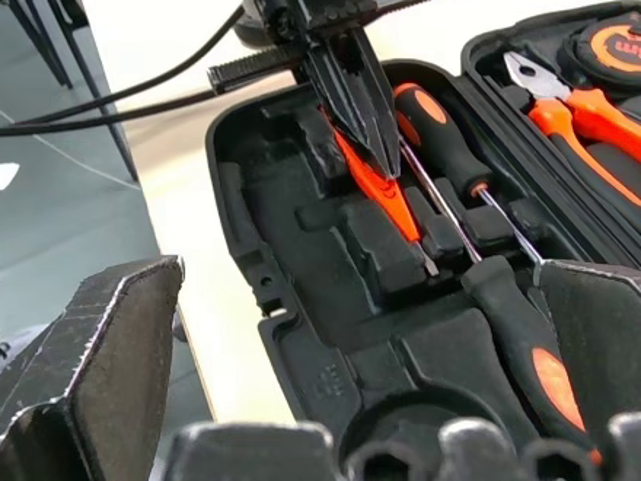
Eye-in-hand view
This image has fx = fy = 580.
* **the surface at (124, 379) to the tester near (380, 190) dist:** 21.3 centimetres.
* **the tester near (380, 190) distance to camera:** 27.3 centimetres.
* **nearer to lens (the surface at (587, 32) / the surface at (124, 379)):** The surface at (124, 379).
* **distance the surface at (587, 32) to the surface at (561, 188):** 12.3 centimetres.
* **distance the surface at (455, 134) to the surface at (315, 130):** 7.1 centimetres.
